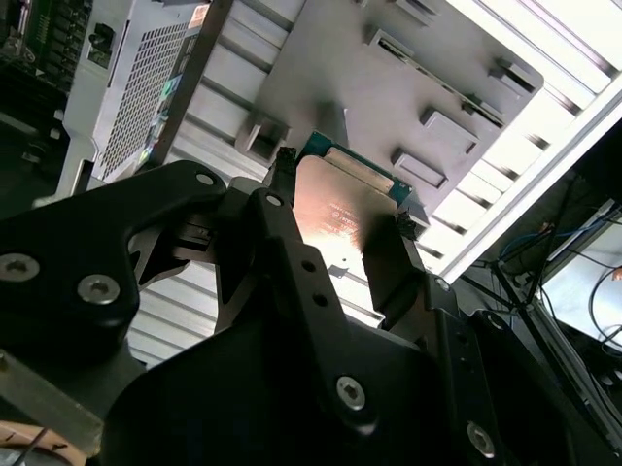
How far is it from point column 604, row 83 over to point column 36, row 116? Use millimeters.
526 mm
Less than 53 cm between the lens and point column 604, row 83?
yes
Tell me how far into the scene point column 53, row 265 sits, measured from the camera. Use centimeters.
6.4 cm
